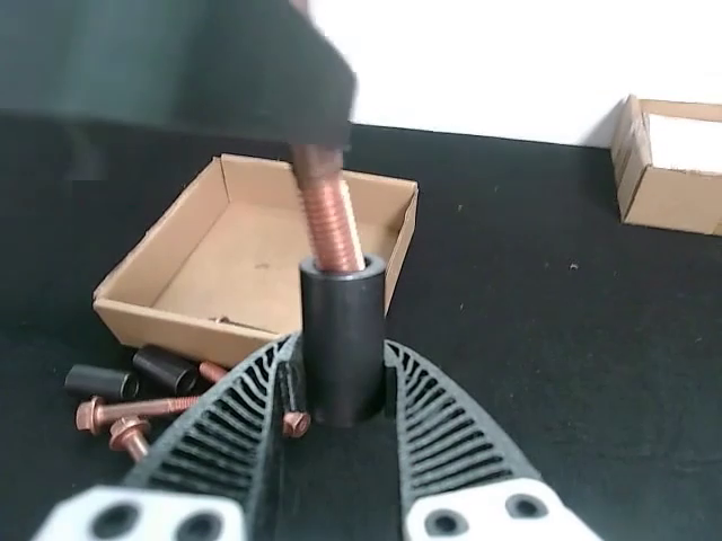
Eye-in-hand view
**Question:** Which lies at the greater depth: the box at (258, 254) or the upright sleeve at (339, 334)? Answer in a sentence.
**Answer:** Of the pair the box at (258, 254) and the upright sleeve at (339, 334), the one farther out is the box.

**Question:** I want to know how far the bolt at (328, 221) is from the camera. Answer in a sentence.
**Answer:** Seen from the camera, the bolt at (328, 221) lies at a depth of 4.3 inches.

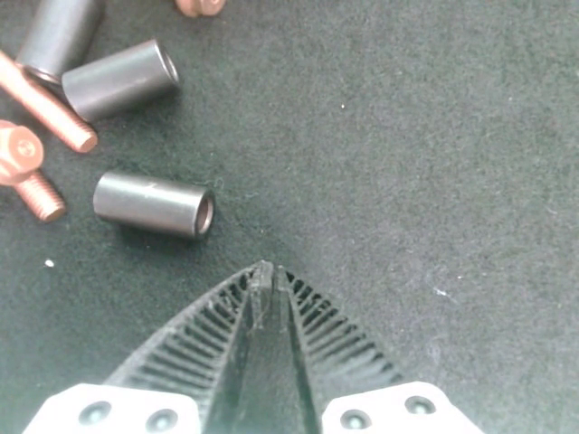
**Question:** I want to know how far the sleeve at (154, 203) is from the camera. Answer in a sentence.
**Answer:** Seen from the camera, the sleeve at (154, 203) lies at a depth of 5.3 inches.

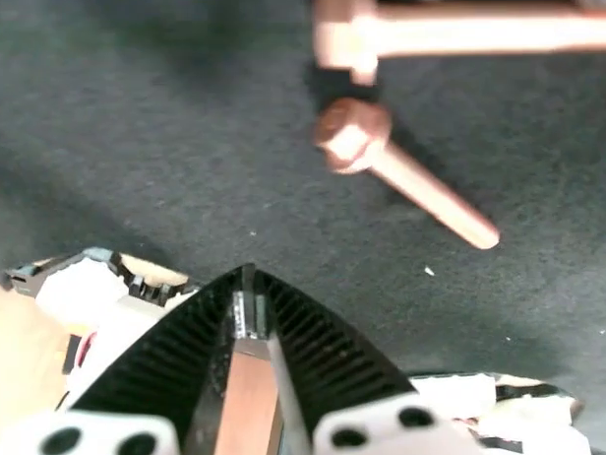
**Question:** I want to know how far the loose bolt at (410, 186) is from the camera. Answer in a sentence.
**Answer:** Seen from the camera, the loose bolt at (410, 186) lies at a depth of 4.8 inches.

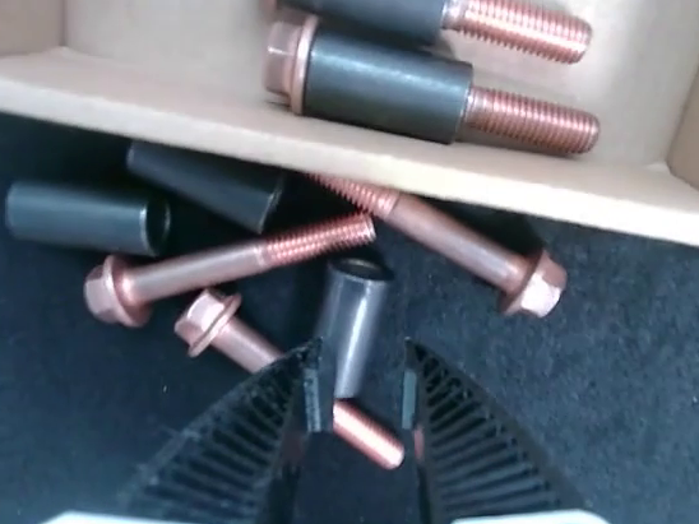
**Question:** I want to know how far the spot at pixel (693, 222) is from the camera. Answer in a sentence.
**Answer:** Seen from the camera, the spot at pixel (693, 222) lies at a depth of 3.9 inches.

